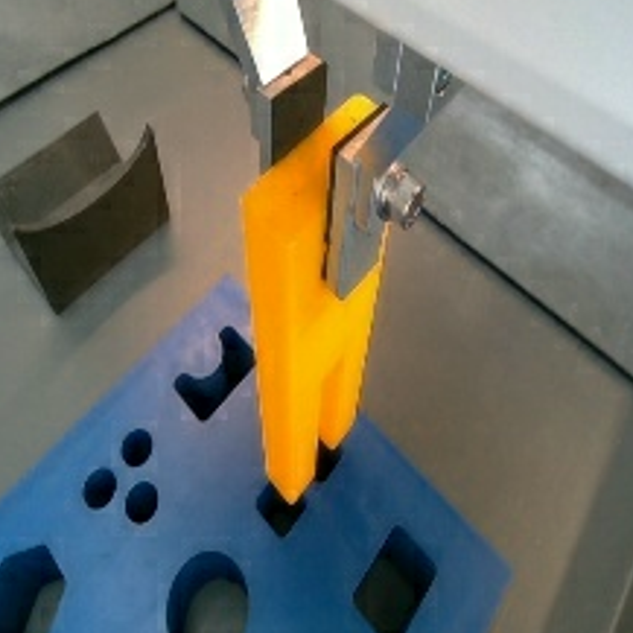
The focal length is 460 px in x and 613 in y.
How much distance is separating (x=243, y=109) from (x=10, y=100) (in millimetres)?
259

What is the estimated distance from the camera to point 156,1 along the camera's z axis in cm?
56.8

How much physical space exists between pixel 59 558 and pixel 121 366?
132mm

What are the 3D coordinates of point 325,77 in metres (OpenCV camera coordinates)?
(0.002, -0.053, 0.135)

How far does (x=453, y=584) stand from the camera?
0.801 feet

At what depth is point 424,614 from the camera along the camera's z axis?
0.777 ft

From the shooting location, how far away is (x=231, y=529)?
249 millimetres

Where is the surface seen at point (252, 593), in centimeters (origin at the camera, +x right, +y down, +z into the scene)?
(-3.4, 10.9, 23.5)

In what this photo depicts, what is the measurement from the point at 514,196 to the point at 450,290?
8.1 centimetres

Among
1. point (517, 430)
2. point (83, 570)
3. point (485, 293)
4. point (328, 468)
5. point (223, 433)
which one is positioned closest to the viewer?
point (83, 570)

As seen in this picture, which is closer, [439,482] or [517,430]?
[439,482]

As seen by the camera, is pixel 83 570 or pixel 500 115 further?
pixel 500 115

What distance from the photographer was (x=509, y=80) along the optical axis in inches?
2.80

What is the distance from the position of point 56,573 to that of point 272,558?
0.449 feet

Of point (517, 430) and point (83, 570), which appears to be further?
point (517, 430)

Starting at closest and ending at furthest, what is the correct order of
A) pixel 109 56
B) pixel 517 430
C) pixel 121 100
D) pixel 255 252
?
pixel 255 252 → pixel 517 430 → pixel 121 100 → pixel 109 56

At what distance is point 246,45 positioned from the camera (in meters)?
0.12

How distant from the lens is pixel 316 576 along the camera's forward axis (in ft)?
0.79

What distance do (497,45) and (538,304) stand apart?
36.5 cm

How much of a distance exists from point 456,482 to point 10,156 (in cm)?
47.4

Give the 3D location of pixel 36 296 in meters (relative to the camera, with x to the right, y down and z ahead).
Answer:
(-0.237, -0.013, 0.370)

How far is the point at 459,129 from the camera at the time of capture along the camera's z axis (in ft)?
1.38

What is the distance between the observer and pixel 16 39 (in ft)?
1.56
